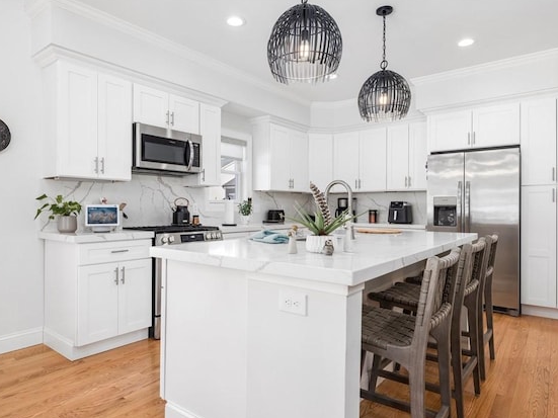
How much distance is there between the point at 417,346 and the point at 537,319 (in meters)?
3.39

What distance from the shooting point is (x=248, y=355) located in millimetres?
1654

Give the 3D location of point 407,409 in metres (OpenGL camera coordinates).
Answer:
(0.60, -0.93, -1.78)

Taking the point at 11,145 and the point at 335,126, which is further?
the point at 335,126

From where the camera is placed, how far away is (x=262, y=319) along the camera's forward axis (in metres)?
1.60

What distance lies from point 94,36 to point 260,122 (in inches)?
98.4

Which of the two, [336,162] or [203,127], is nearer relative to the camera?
[203,127]

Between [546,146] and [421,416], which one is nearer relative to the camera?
[421,416]

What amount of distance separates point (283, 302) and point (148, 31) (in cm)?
312

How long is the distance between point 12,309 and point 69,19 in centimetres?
239

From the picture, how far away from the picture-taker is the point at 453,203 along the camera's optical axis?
4493 mm

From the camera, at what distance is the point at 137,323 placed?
10.7 ft

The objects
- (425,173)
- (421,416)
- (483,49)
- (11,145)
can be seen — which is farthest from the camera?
(425,173)

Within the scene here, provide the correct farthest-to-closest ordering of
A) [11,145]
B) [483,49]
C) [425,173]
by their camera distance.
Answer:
[425,173] → [483,49] → [11,145]

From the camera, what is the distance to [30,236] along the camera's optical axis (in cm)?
322

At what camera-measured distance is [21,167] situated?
10.4 feet

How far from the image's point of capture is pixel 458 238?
2749mm

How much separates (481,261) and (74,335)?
2.94m

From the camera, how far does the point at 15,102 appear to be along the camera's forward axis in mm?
3133

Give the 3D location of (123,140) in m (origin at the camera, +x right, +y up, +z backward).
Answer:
(-1.42, 0.63, -3.47)

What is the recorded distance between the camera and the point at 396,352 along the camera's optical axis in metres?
1.58

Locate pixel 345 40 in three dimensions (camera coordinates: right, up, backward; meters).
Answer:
(0.65, 1.64, -3.71)

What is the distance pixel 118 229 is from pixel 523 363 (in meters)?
3.46
